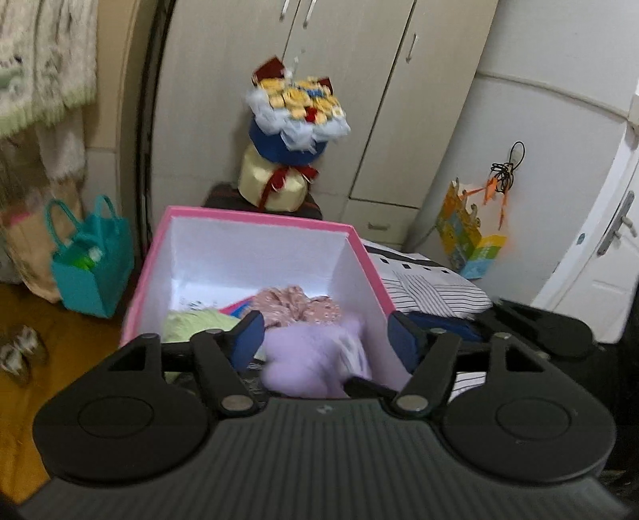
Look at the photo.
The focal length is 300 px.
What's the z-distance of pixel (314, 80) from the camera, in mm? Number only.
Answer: 683
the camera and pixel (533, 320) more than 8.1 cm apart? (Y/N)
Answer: Y
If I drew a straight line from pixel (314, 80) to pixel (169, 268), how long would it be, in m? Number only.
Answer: 0.612
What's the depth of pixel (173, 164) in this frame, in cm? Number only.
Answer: 84.9
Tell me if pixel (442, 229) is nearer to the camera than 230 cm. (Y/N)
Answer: Y
